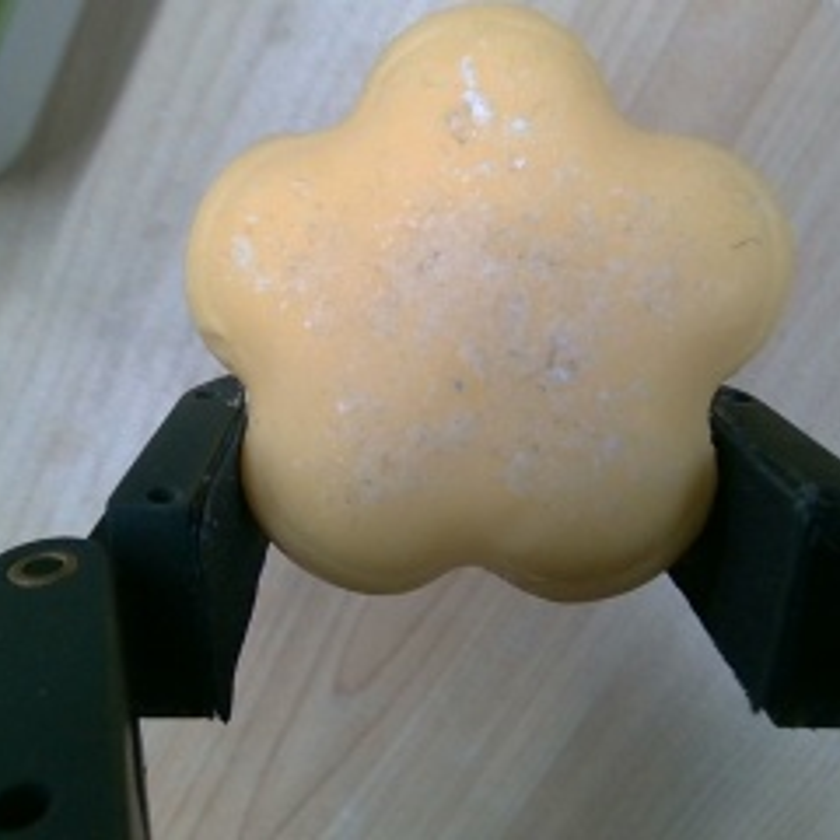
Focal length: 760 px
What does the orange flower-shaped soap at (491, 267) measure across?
5.8cm.
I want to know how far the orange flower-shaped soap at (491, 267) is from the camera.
6.9cm.
